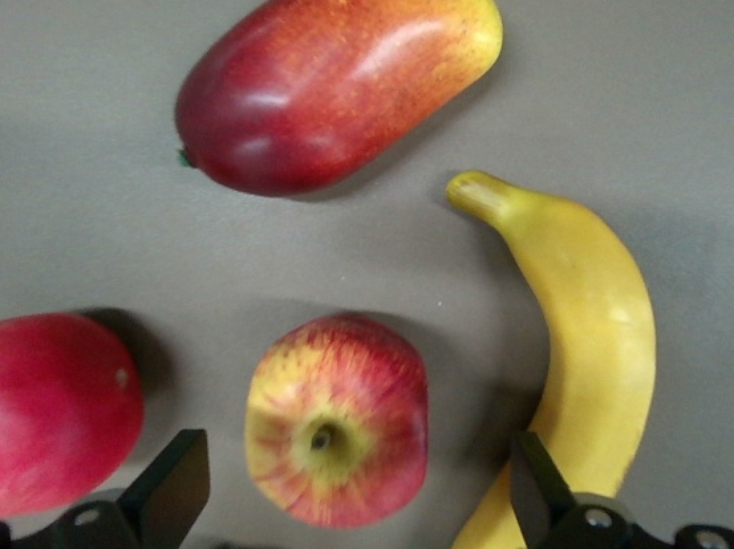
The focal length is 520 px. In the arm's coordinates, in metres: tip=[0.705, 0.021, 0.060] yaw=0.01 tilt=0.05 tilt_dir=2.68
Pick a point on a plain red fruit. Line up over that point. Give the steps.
Plain red fruit: at (36, 411)
Where the gripper would land: (360, 456)
Gap right in the image ≈ -0.110 m
Gap up in the image ≈ 0.015 m
Image right, in the arm's axes = (cos(yaw), sin(yaw)) = (cos(0.01), sin(0.01)) = (1.000, 0.010)
Image up, in the arm's axes = (-sin(yaw), cos(yaw)) = (-0.010, 1.000)
Move = gap right × image right + gap up × image up = -0.110 × (1.000, 0.010) + 0.015 × (-0.010, 1.000) = (-0.110, 0.014) m
Target = tip + move = (0.705, 0.021) + (-0.110, 0.014) = (0.595, 0.035) m
Distance to move = √((-0.110)² + 0.014²) = 0.111 m
Lined up before moving (within 0.02 m)? 0.111 ≥ 0.02, so no
